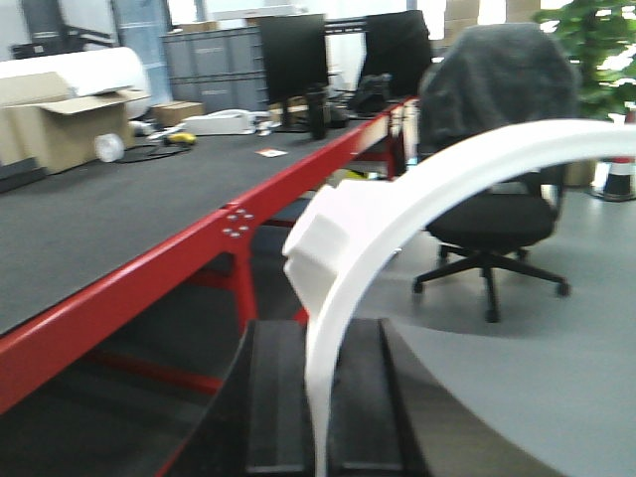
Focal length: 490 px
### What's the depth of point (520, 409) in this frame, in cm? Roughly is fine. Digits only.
158

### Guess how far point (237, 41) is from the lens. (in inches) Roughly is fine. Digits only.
97

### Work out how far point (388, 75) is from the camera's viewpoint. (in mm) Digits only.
2717

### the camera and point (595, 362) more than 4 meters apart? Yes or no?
no

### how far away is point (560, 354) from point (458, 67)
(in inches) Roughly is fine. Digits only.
50

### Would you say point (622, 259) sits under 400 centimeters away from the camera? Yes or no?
yes

